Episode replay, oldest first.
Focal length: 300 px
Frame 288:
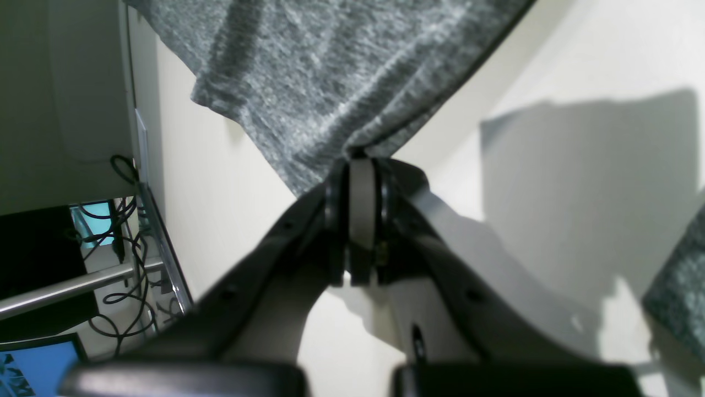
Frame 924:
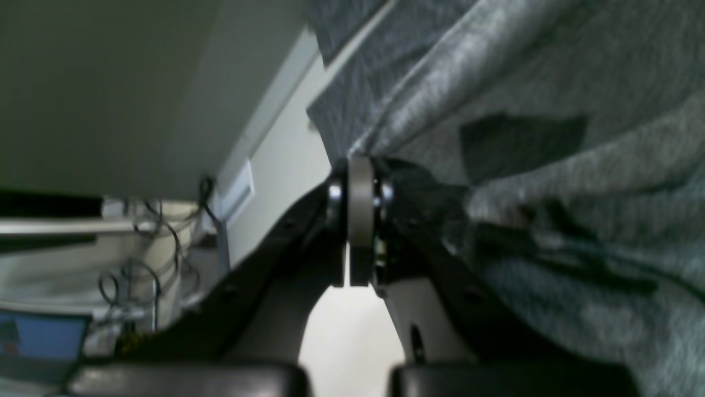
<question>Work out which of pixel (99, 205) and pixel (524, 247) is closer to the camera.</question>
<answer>The closer one is pixel (524, 247).</answer>
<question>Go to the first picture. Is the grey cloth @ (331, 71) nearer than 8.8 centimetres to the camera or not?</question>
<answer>No</answer>
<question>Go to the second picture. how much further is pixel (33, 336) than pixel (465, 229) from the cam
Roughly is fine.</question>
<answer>44 centimetres, approximately.</answer>
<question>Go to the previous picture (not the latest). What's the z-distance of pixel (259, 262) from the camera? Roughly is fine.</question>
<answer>I'd say 7 centimetres.</answer>
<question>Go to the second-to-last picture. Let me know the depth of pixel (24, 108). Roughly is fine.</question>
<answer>It's 48 centimetres away.</answer>
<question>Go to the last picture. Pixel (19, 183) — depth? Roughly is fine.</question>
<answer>Looks like 47 centimetres.</answer>
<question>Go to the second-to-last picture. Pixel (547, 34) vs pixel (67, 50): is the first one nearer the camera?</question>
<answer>Yes</answer>
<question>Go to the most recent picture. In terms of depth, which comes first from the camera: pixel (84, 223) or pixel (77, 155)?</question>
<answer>Pixel (77, 155).</answer>
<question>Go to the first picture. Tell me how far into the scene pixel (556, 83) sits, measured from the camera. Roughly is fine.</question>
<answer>Roughly 7 centimetres.</answer>
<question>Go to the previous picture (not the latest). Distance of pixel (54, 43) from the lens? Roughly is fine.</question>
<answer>The depth is 46 centimetres.</answer>
